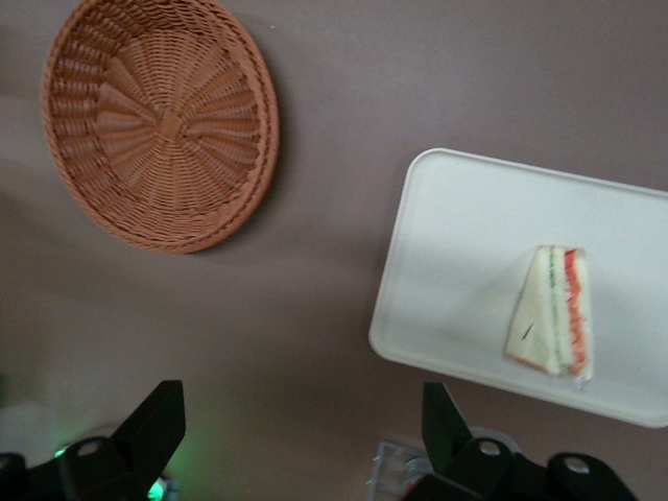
distance from camera to the point at (522, 363) (inches)?
=> 19.6 in
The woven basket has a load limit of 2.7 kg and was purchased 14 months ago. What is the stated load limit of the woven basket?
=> The stated load limit of the woven basket is 2.7 kg.
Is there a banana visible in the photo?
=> No, there is no banana visible in the photo.
Depth reading at the basket at (159, 122) (inches)?
=> 19.5 in
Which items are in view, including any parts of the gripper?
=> Woven basket, white tray, sandwich wedge, black gripper fingers.
So how far away from us is the tray at (459, 262) in this picture (inches)?
=> 19.0 in
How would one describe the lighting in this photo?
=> The lighting is rather dim, with soft shadows on the surface.
